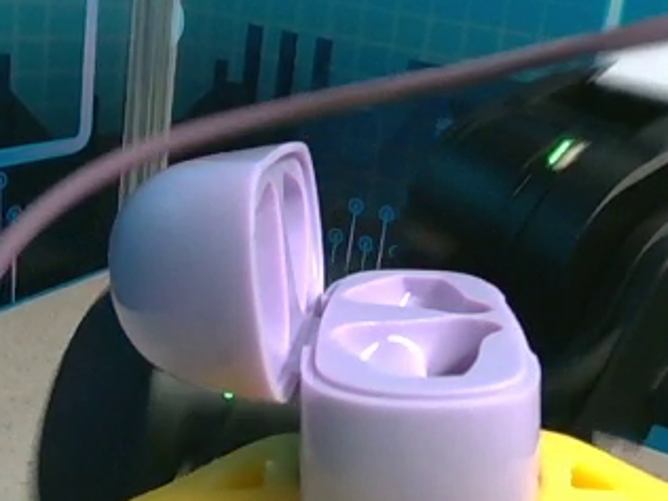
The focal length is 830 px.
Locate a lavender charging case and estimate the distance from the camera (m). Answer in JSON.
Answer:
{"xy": [417, 451], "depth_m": 0.062}

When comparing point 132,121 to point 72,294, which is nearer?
point 72,294

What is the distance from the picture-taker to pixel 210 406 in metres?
0.16

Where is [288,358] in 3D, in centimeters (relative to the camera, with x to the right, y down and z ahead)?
(-0.4, 1.0, 7.8)

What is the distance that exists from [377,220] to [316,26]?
0.22m

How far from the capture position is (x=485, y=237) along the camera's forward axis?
0.20 metres

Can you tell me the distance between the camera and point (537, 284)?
7.10 inches

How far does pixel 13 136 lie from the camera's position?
0.84 metres

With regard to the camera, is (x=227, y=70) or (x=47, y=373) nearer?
(x=47, y=373)

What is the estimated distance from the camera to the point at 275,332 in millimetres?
75

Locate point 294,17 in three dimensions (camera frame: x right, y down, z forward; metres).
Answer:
(-0.041, -0.248, 0.869)

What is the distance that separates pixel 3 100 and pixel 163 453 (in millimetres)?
744

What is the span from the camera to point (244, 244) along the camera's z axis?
71mm

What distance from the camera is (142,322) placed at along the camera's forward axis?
77mm

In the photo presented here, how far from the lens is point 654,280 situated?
6.71 inches

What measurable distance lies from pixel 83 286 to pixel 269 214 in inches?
35.11

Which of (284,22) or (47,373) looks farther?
(284,22)

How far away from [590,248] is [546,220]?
0.01m
